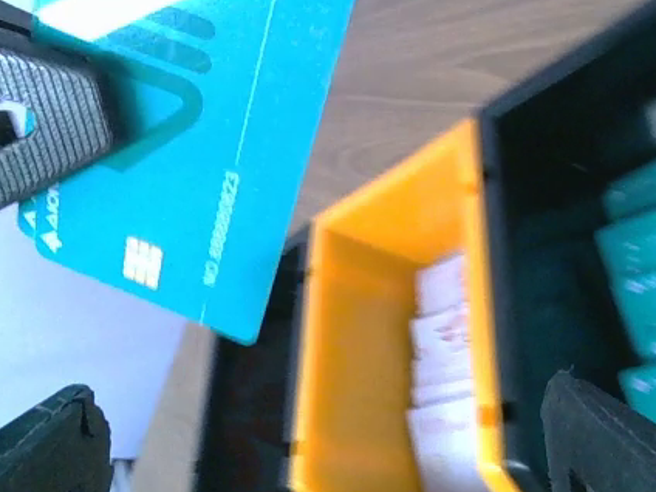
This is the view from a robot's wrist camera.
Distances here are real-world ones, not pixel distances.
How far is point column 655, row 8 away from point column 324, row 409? 214 millimeters
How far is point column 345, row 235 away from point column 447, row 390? 96 millimeters
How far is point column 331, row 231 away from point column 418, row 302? 65 millimeters
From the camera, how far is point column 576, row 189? 261 millimeters
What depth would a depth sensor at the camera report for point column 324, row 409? 292 millimeters
